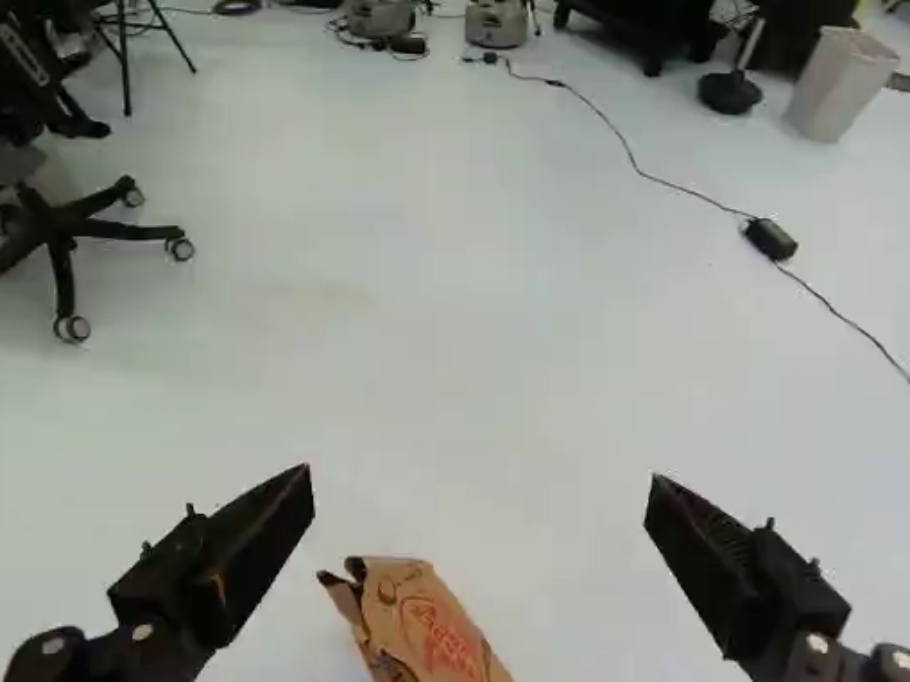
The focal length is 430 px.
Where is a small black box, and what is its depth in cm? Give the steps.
Location: (771, 238)
Edge pixels: (747, 219), (791, 258)
Size in pixels = sqrt((791 - 747)^2 + (258 - 219)^2) = 59 px
Real size: about 21.2 cm
Depth = focal length * real size / size in pixels = 430 * 21.2 / 59 = 154.5 cm
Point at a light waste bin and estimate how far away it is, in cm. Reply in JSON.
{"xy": [839, 85], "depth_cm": 187.6}
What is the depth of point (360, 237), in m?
1.470
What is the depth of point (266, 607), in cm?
83.3
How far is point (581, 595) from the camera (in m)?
0.875
